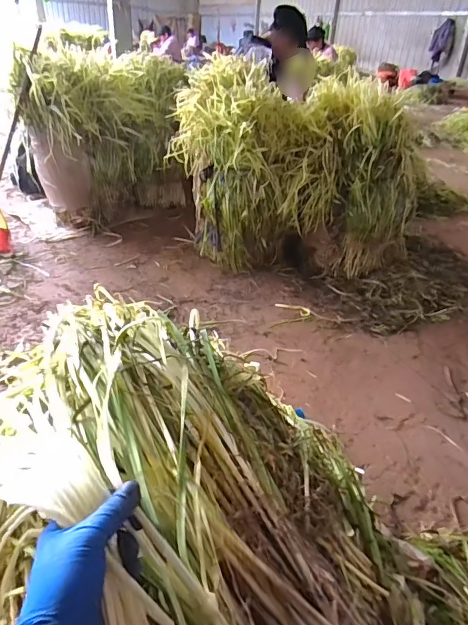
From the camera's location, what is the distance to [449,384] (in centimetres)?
128.1

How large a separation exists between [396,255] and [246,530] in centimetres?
151.4

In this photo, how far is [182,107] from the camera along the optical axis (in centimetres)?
158.4

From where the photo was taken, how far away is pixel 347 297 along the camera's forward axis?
5.277ft

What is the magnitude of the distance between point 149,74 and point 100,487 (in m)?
2.05

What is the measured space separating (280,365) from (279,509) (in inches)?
32.52

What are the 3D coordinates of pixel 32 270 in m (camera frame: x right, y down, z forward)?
(-0.771, -0.160, 1.668)

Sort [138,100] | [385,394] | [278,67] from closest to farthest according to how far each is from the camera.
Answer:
1. [385,394]
2. [138,100]
3. [278,67]

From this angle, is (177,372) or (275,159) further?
(275,159)

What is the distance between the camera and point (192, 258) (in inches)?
70.26

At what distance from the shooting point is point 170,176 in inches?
86.30

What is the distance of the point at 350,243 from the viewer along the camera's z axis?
1.67 m

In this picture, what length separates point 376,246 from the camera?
166.4 cm

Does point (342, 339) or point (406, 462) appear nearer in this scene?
point (406, 462)

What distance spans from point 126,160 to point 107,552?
1.97 metres

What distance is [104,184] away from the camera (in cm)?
197.1

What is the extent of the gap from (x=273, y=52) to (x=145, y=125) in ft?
2.48

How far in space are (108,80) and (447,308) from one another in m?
1.63

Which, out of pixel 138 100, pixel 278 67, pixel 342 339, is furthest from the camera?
pixel 278 67

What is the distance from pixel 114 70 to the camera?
6.131 feet

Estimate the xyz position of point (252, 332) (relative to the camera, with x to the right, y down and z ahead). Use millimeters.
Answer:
(58, 64, 1411)

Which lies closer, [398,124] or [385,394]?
[385,394]

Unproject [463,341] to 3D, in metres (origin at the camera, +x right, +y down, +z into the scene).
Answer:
(0.768, 0.095, 1.458)
